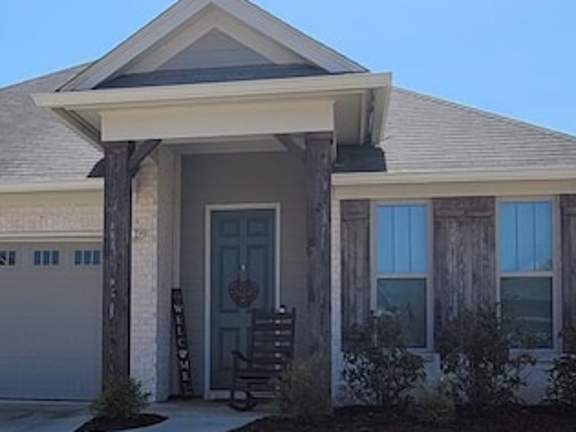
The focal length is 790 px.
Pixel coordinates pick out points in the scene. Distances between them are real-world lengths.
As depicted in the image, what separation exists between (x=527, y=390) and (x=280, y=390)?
358 cm

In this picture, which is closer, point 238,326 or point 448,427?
point 448,427

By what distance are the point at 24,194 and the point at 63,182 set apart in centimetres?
66

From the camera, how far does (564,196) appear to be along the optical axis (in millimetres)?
10444

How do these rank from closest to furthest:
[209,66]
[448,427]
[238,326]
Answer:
[448,427], [209,66], [238,326]

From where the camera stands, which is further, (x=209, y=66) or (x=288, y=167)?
(x=288, y=167)

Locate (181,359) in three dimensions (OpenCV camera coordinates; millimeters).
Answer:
(-1456, 1976, 10712)

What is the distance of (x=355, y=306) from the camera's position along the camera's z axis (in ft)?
33.6

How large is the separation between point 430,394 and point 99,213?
196 inches

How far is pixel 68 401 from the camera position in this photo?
10.3 metres

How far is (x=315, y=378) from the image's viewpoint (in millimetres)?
7872

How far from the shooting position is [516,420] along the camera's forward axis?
8.24m

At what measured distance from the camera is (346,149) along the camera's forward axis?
37.4ft

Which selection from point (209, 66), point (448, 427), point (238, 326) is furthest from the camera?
point (238, 326)

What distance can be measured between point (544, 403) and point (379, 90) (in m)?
4.06

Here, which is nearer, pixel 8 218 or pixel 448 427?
pixel 448 427

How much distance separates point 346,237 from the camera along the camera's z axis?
1042 cm

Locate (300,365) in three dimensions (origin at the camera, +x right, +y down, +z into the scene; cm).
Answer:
(13, 151, 801)

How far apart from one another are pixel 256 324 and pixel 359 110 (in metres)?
2.84

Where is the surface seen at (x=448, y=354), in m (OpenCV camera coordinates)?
(1.82, 1.58, 9.20)

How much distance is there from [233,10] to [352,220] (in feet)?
10.1

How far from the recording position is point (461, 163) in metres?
10.4

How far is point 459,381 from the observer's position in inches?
358
